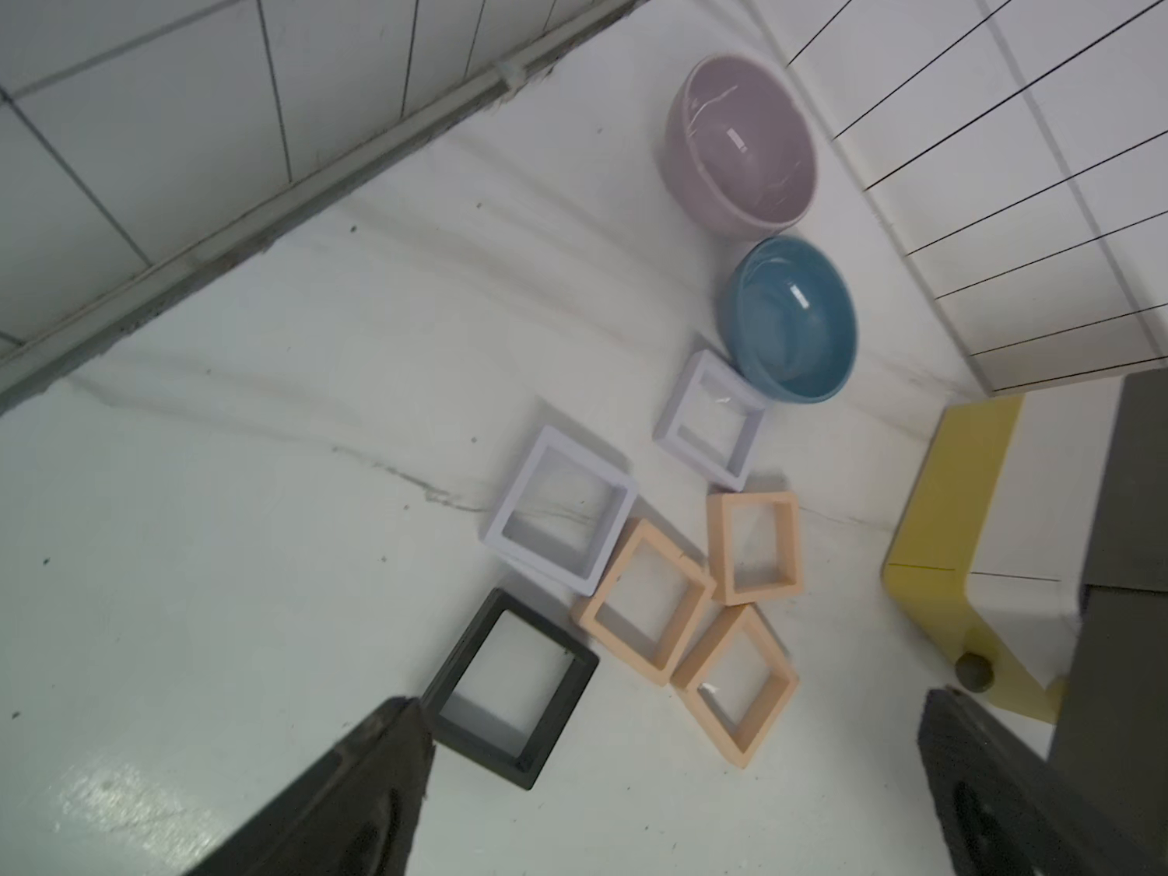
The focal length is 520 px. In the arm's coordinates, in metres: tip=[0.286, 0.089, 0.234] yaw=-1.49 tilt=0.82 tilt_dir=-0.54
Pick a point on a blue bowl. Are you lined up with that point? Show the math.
Blue bowl: at (787, 320)
Where the gripper would land if lowered vertically: (438, 579)
Offset right in the image: about 0.252 m
Offset up in the image: about 0.177 m
Image right, in the arm's axes = (cos(yaw), sin(yaw)) = (cos(-1.49), sin(-1.49)) = (0.081, -0.997)
Image up, in the arm's axes = (-sin(yaw), cos(yaw)) = (0.997, 0.081)
Move = offset right * image right + offset up * image up = 0.252 * (0.081, -0.997) + 0.177 * (0.997, 0.081) = (0.197, -0.237) m
Goal = tip + move = (0.286, 0.089) + (0.197, -0.237) = (0.483, -0.148) m
Length of the move = sqrt(0.197^2 + (-0.237)^2) = 0.308 m
Lined up (within 0.02 m)? 0.308 >= 0.02, so no
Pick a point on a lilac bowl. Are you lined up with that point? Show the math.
Lilac bowl: at (740, 151)
Where the gripper would land if lowered vertically: (438, 579)
Offset right in the image: about 0.198 m
Offset up in the image: about 0.293 m
Image right, in the arm's axes = (cos(yaw), sin(yaw)) = (cos(-1.49), sin(-1.49)) = (0.081, -0.997)
Image up, in the arm's axes = (-sin(yaw), cos(yaw)) = (0.997, 0.081)
Move = offset right * image right + offset up * image up = 0.198 * (0.081, -0.997) + 0.293 * (0.997, 0.081) = (0.308, -0.174) m
Goal = tip + move = (0.286, 0.089) + (0.308, -0.174) = (0.594, -0.085) m
Length of the move = sqrt(0.308^2 + (-0.174)^2) = 0.354 m
Lined up (within 0.02 m)? 0.354 >= 0.02, so no
